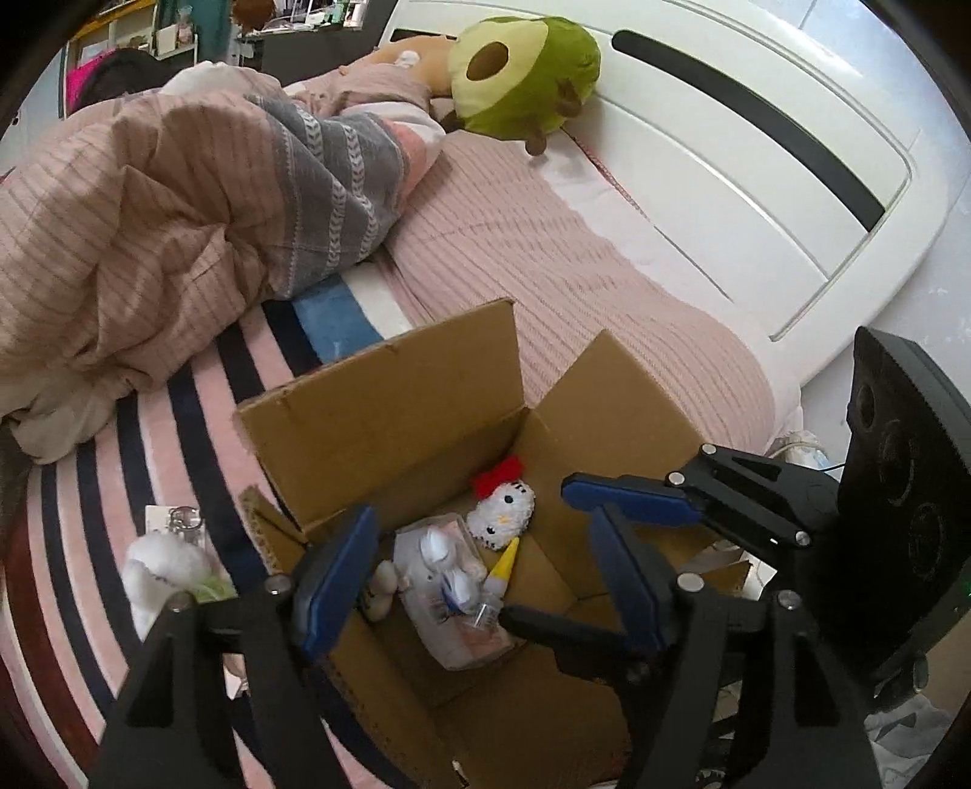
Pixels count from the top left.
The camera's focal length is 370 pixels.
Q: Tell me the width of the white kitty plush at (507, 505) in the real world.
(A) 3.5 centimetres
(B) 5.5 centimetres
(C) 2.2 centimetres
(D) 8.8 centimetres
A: B
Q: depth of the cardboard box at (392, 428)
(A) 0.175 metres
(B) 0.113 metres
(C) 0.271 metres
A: A
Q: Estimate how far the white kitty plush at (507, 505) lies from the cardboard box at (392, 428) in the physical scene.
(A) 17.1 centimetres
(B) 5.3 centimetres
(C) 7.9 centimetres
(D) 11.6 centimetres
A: D
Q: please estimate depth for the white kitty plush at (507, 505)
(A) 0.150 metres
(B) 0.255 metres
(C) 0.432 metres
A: B
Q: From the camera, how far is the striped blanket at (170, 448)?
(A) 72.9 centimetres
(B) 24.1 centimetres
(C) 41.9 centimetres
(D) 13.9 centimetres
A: B
